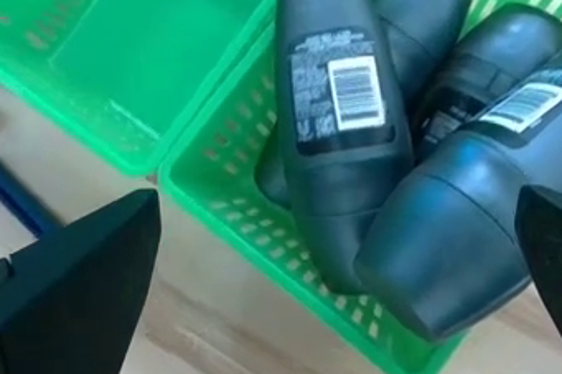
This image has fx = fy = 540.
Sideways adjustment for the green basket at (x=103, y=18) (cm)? 10.9 cm left
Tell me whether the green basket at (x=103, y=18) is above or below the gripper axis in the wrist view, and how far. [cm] 1.4 cm up
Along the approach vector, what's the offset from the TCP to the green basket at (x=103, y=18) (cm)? around 16.8 cm
